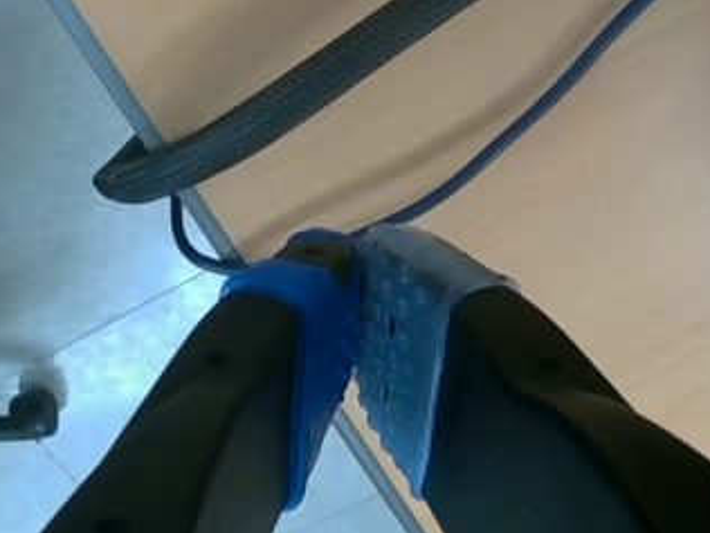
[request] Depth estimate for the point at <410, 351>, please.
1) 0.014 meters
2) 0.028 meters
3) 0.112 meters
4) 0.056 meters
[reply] 3
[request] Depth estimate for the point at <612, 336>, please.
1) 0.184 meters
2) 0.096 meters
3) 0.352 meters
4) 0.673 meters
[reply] 3
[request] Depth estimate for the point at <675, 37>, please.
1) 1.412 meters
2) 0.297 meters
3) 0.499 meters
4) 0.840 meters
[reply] 2
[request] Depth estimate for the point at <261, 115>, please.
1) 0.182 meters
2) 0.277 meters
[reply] 2
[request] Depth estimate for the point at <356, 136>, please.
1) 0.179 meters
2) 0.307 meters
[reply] 2
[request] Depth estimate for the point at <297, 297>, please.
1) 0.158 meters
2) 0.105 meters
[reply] 2
